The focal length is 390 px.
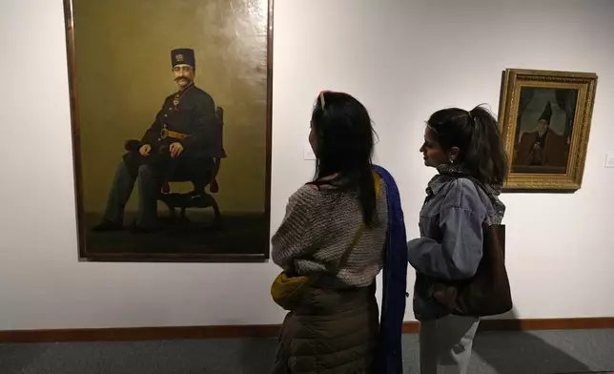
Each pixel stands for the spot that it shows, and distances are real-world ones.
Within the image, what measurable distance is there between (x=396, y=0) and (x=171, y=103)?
1366 millimetres

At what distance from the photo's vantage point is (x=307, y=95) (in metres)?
2.18

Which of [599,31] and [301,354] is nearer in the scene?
[301,354]

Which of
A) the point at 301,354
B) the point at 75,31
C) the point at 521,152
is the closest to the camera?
the point at 301,354

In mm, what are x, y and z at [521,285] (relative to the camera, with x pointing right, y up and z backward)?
(1414, -649, -2547)

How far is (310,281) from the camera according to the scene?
1.13 m

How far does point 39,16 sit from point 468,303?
2.39 metres

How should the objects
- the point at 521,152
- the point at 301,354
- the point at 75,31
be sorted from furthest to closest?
the point at 521,152 → the point at 75,31 → the point at 301,354

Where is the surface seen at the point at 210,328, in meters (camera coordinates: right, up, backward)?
(-0.59, -0.86, -2.36)

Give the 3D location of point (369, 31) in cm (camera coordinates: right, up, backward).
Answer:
(35, 87, -217)

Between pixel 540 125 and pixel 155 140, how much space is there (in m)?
2.26

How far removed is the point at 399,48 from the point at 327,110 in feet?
4.49

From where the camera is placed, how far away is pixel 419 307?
1.40 m

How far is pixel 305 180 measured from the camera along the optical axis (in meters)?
2.27

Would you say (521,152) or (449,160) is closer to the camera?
(449,160)

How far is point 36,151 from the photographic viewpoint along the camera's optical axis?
2.10 m

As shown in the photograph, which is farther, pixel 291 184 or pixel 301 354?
pixel 291 184

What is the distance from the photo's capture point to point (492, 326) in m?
2.57

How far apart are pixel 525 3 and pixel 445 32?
0.50 meters

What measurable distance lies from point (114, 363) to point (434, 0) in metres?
2.67

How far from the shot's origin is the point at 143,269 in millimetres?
2270

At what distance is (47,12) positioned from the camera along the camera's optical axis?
6.53ft

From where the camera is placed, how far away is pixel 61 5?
1987mm
